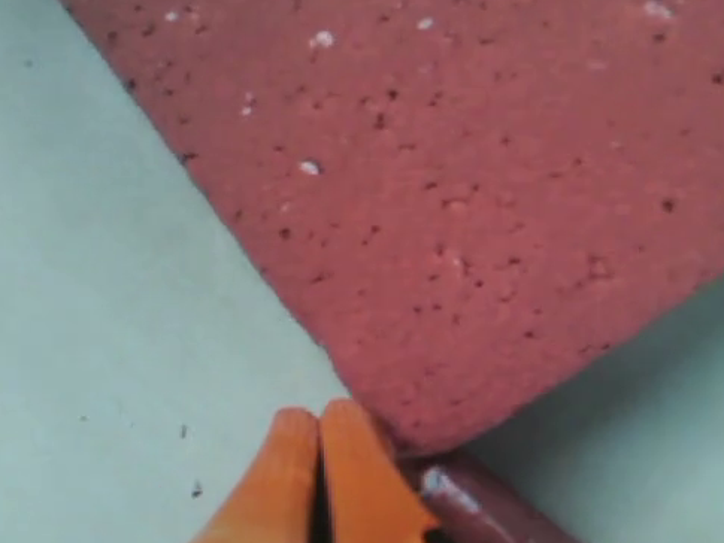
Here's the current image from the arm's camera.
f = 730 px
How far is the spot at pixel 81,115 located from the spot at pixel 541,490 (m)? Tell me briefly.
approx 0.137 m

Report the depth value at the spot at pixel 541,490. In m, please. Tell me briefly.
About 0.167 m.

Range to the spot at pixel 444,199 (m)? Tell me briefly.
Looks like 0.119 m.

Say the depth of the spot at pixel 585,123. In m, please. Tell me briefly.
About 0.115 m.

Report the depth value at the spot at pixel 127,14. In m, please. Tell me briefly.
Roughly 0.121 m from the viewpoint.

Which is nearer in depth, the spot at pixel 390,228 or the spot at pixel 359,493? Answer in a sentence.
The spot at pixel 359,493 is in front.

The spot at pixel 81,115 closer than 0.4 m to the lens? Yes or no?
yes

